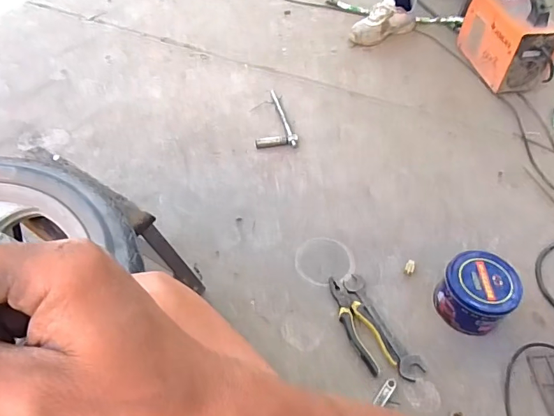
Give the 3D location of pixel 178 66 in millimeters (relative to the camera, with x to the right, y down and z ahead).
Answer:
(-287, -411, 1253)

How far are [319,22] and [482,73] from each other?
1.765 ft

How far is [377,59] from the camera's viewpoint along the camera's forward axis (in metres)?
1.31

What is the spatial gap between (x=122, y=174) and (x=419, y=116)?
2.531 ft

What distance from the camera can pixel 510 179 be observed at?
39.41 inches

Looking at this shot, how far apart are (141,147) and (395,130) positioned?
0.65 meters

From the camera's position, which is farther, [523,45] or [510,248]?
[523,45]

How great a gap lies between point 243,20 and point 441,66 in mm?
640

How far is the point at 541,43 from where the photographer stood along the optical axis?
106.0 centimetres

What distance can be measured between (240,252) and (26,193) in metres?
0.42

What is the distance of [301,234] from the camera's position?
906 mm

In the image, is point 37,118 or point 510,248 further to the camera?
point 37,118

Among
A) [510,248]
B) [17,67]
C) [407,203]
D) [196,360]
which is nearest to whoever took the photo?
[196,360]

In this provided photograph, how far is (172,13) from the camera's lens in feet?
4.67

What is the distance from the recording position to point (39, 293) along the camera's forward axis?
0.16 m

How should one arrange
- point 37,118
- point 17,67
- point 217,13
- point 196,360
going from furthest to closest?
point 217,13
point 17,67
point 37,118
point 196,360

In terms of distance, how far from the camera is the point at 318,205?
965 mm

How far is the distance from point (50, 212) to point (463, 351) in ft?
2.26

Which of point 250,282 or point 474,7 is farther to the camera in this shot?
point 474,7

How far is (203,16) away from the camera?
1.42 m

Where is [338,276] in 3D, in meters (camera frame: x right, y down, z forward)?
(0.120, 0.133, 0.838)

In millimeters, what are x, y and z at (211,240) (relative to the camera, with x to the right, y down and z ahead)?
(-137, 68, 896)

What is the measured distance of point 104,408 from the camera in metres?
0.16
